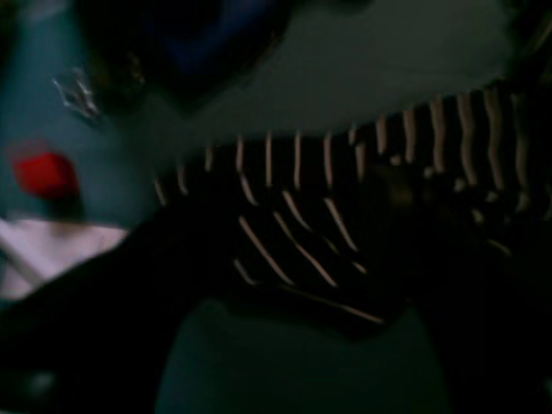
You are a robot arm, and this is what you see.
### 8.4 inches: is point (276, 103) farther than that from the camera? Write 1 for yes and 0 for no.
1

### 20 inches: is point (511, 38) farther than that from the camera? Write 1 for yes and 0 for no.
0

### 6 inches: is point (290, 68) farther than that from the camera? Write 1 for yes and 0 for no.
1

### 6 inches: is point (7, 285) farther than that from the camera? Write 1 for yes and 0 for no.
1

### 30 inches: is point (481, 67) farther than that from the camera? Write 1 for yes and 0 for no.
0

